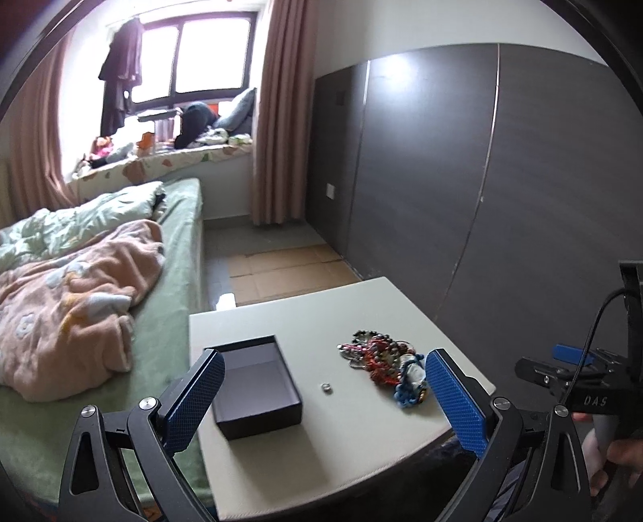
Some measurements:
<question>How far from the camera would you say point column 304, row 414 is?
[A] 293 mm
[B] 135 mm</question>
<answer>[A]</answer>
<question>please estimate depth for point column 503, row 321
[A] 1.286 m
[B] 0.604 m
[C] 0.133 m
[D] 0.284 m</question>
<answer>[B]</answer>
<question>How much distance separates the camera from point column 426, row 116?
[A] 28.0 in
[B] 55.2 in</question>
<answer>[A]</answer>
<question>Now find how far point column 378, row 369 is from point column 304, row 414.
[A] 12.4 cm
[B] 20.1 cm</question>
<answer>[A]</answer>
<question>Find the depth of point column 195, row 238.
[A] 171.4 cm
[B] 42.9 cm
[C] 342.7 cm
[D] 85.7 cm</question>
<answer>[D]</answer>
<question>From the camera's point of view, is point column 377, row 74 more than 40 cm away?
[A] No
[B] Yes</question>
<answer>[B]</answer>
